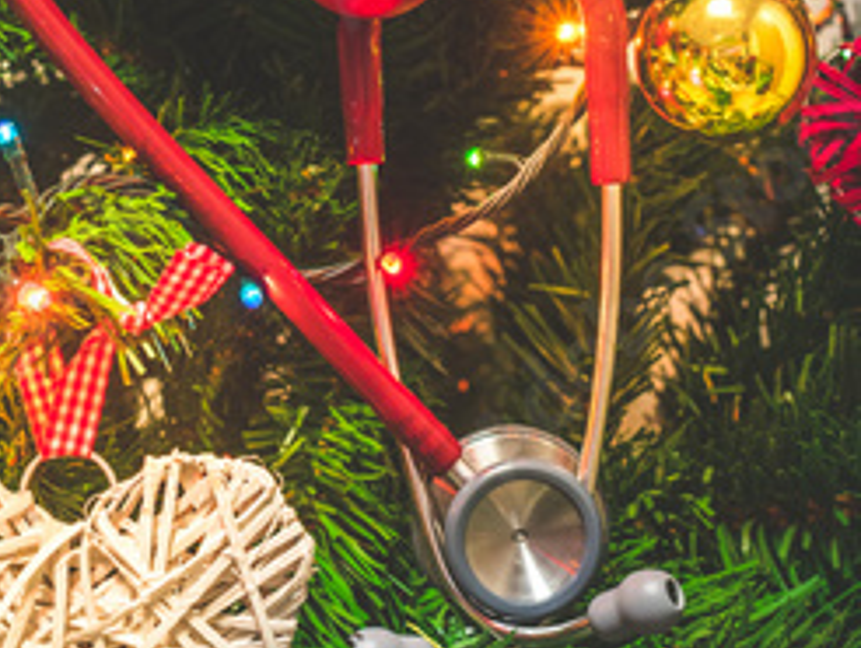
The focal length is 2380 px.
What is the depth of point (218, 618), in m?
0.570
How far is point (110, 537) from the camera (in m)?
0.579
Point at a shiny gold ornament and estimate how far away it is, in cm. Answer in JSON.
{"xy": [726, 40], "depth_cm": 63.4}
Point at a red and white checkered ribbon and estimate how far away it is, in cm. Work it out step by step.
Position in the image: (92, 362)
Endpoints: (33, 436), (201, 246)
Size in the image = sqrt((201 - 33)^2 + (436 - 246)^2) = 254 px
Physical size: about 6.4 cm
Distance from the camera = focal length * physical size / size in the image = 2380 * 6.4 / 254 = 60.0 cm
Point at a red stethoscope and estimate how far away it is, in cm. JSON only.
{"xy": [481, 481], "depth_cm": 59.3}
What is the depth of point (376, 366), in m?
0.614
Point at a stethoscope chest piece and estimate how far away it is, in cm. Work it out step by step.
Position in the image: (523, 527)
Endpoints: (512, 429), (533, 621)
Size in the image = sqrt((533 - 512)^2 + (621 - 429)^2) = 193 px
Physical size: about 4.9 cm
Distance from the camera = focal length * physical size / size in the image = 2380 * 4.9 / 193 = 60.4 cm
